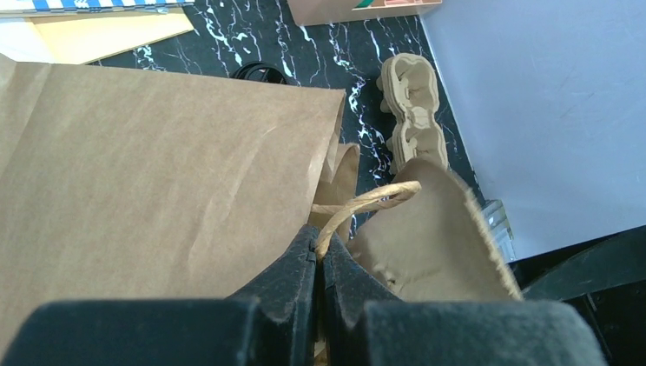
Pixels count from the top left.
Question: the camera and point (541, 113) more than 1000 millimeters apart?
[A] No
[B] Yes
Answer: [A]

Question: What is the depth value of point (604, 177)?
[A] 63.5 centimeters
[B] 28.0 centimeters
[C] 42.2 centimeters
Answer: [A]

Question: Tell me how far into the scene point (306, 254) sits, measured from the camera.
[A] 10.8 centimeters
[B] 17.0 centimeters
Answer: [A]

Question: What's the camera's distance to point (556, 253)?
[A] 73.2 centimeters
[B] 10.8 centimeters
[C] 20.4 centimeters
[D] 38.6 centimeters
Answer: [C]

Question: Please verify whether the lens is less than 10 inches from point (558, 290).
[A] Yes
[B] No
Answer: [A]

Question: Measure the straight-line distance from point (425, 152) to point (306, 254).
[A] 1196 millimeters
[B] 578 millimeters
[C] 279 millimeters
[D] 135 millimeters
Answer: [B]

